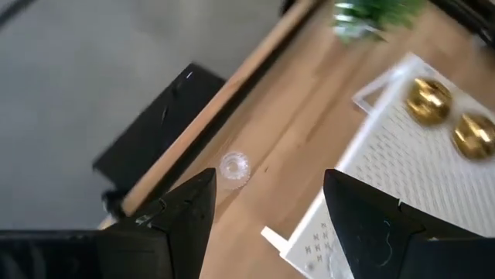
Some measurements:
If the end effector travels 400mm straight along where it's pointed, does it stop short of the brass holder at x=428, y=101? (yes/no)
no
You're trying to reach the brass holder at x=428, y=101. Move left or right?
right
